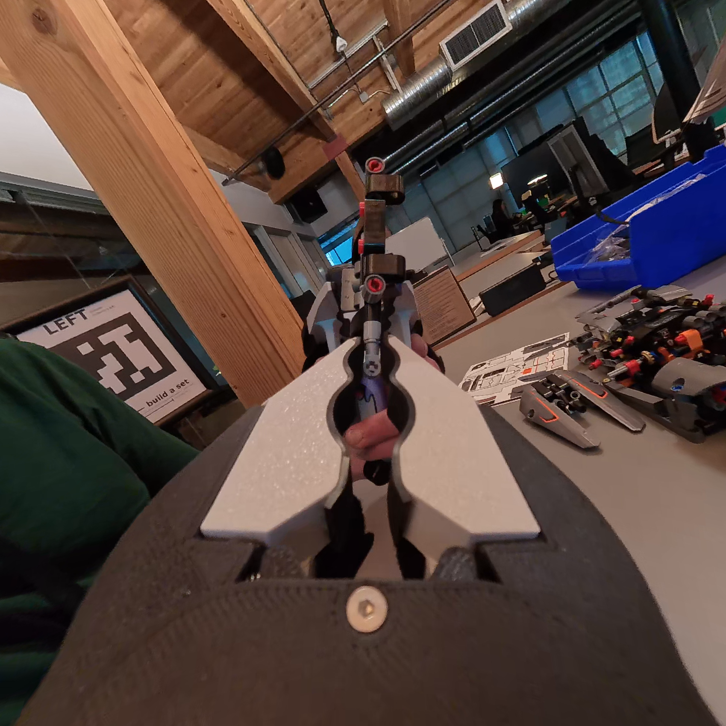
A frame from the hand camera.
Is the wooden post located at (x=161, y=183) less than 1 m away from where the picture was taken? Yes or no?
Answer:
yes
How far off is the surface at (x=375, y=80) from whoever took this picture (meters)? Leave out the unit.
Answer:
4.581
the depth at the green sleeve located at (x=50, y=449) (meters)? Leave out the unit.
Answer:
0.292
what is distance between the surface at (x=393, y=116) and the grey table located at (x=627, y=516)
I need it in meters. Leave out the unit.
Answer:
5.139
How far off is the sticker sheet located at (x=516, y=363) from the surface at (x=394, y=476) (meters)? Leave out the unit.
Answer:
0.453
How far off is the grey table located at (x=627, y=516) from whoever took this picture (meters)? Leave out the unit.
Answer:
0.195
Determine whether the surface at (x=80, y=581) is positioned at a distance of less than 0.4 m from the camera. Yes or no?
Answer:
yes
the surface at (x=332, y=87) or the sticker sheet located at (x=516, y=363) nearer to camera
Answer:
sticker sheet located at (x=516, y=363)
